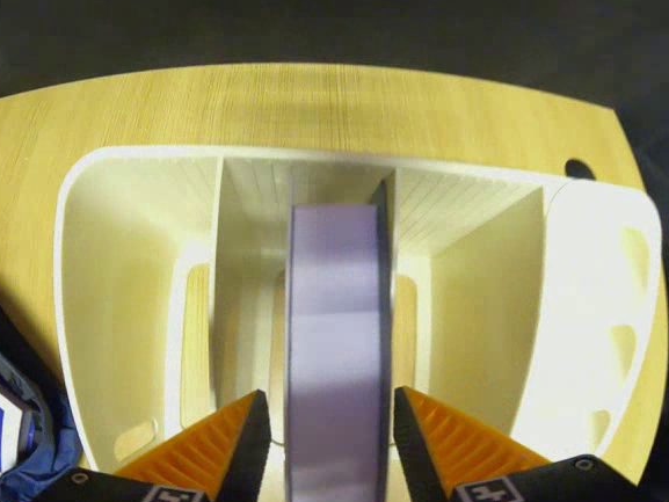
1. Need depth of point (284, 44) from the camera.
Roughly 32.3 centimetres from the viewpoint.
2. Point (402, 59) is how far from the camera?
It's about 34.9 centimetres away.
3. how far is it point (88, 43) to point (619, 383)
approx 56.8 centimetres
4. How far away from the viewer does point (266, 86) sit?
Somewhere near 35.8 centimetres.
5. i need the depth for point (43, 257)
It's roughly 29.5 centimetres from the lens.
